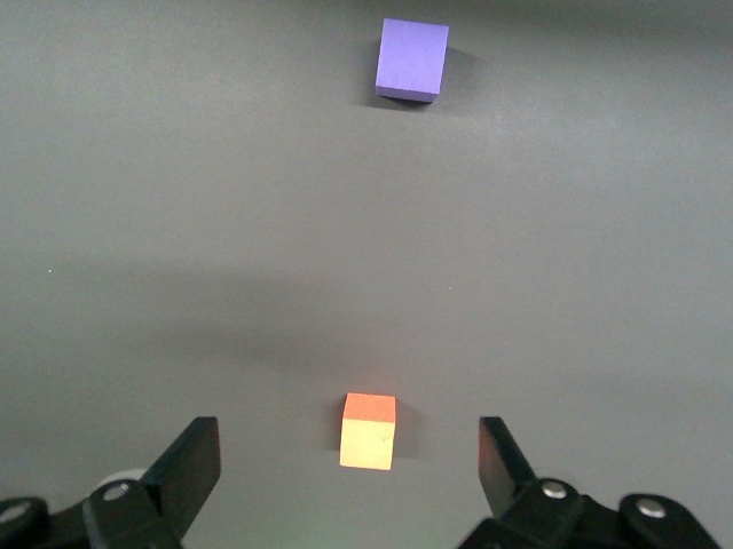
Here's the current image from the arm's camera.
Question: The purple block at (411, 60): how wide? (in centimeters)
Answer: 6.2

Question: Planning a pinch grasp on the orange block at (369, 431): how wide is it? (in centimeters)
Answer: 6.1

Question: Find the distance between the purple block at (411, 60) and the camera. (in centimeters)
Answer: 41.1

